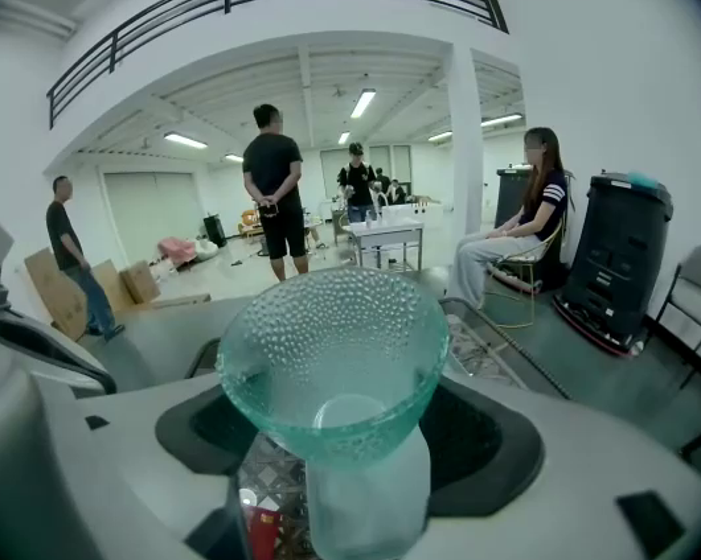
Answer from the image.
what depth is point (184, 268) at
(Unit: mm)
Around 3940 millimetres.
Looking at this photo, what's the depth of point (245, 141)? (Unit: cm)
Somewhere near 398.8 centimetres.
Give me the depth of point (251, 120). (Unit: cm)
I'd estimate 297.9 centimetres.
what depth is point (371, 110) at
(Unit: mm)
I'd say 3488 millimetres.
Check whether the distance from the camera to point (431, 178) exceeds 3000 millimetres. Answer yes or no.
Yes
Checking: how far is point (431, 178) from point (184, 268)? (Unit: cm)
Estimated: 760.4 centimetres.
